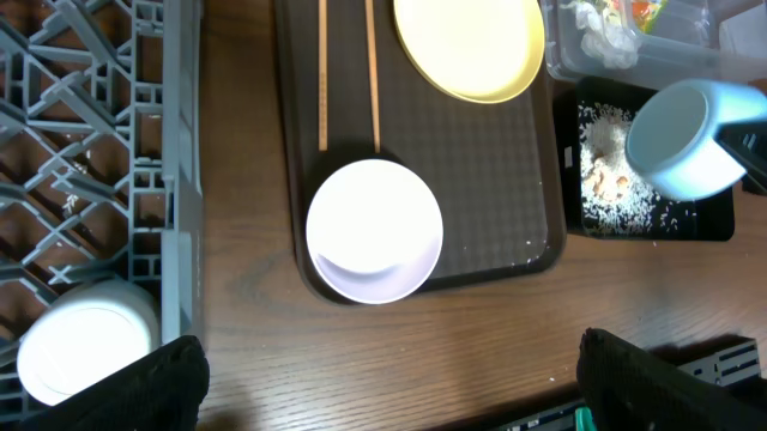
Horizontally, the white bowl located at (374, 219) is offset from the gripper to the left.
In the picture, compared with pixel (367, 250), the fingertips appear lower.
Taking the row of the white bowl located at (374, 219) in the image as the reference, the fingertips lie below it.
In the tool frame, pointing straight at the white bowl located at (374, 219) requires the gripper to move down.
